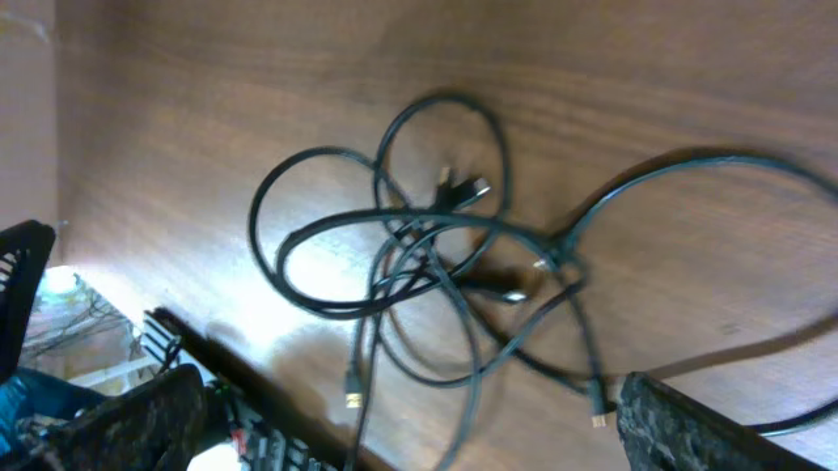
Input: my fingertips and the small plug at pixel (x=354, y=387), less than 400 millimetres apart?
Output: Yes
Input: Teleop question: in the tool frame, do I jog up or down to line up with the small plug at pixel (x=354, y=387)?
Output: Down
